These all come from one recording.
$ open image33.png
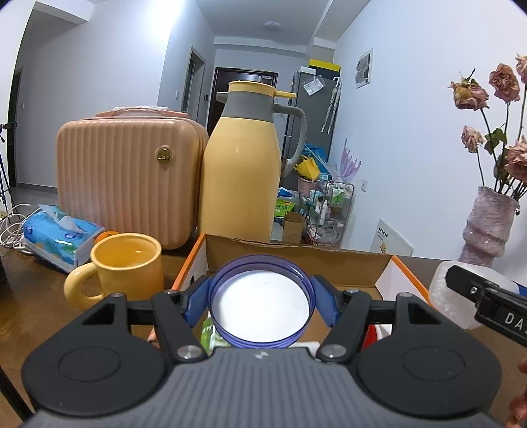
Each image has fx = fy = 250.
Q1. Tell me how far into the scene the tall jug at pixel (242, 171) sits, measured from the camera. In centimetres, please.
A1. Seen from the camera, the tall jug at pixel (242, 171) lies at a depth of 38 centimeters.

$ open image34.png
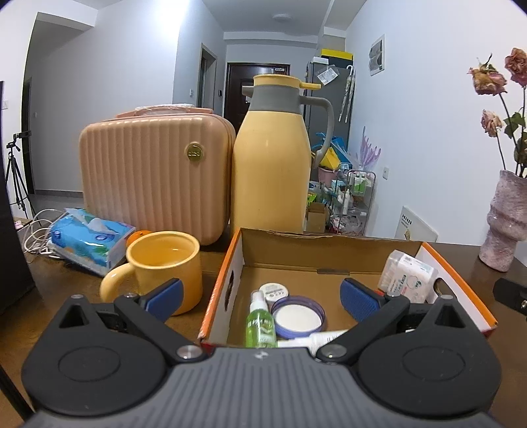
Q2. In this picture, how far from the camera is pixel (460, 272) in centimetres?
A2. The depth of pixel (460, 272) is 40 centimeters.

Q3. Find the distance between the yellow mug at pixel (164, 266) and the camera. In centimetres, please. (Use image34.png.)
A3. The distance between the camera and the yellow mug at pixel (164, 266) comes out to 25 centimeters.

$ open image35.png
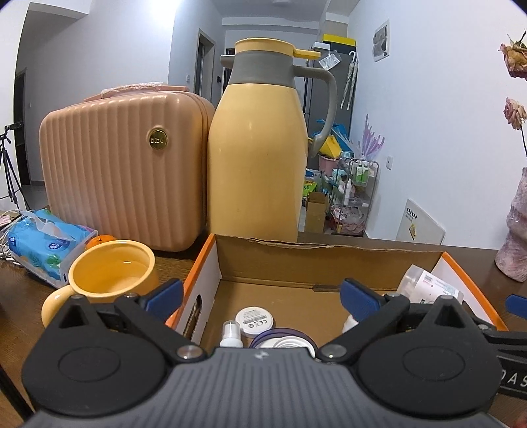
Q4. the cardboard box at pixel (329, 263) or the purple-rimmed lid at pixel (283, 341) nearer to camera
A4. Between the cardboard box at pixel (329, 263) and the purple-rimmed lid at pixel (283, 341), the lens is nearest to the purple-rimmed lid.

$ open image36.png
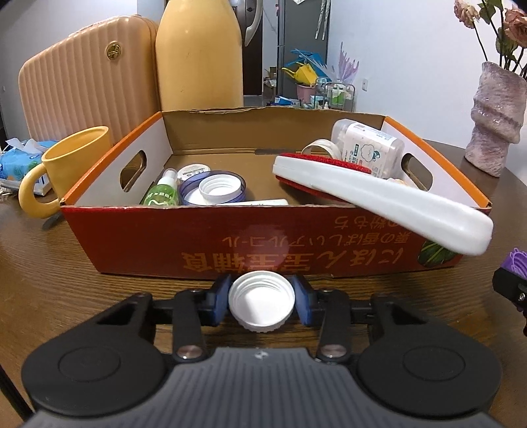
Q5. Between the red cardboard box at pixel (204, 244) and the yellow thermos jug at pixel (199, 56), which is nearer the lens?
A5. Looking at the yellow thermos jug at pixel (199, 56) and the red cardboard box at pixel (204, 244), what sits nearer the lens is the red cardboard box.

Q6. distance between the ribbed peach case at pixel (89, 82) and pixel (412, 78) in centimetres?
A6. The straight-line distance between the ribbed peach case at pixel (89, 82) and pixel (412, 78) is 127 centimeters.

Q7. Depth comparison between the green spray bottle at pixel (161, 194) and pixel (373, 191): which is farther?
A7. Comparing how far the green spray bottle at pixel (161, 194) and pixel (373, 191) are from the camera, the farther is the green spray bottle at pixel (161, 194).

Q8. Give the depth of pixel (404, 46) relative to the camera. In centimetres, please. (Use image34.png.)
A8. Pixel (404, 46) lies at roughly 118 centimeters from the camera.

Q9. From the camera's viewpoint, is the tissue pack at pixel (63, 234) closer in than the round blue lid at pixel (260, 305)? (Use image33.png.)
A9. no

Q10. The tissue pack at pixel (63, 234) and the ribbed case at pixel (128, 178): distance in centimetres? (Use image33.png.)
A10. The Euclidean distance from the tissue pack at pixel (63, 234) to the ribbed case at pixel (128, 178) measures 15 centimeters.

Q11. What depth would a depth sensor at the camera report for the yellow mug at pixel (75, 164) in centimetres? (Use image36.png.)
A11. The yellow mug at pixel (75, 164) is at a depth of 20 centimeters.

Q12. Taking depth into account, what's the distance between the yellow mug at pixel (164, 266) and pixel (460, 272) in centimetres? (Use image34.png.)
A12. Straight-line distance, the yellow mug at pixel (164, 266) to pixel (460, 272): 56 centimeters.

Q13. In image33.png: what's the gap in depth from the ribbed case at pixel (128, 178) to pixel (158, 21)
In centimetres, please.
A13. The offset in depth of pixel (158, 21) relative to the ribbed case at pixel (128, 178) is 150 centimeters.

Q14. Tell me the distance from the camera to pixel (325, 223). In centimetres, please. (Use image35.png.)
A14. The distance between the lens and pixel (325, 223) is 214 centimeters.

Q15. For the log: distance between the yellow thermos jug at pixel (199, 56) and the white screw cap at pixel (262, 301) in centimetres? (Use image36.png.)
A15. Measured in 3D, the distance from the yellow thermos jug at pixel (199, 56) to the white screw cap at pixel (262, 301) is 33 centimeters.

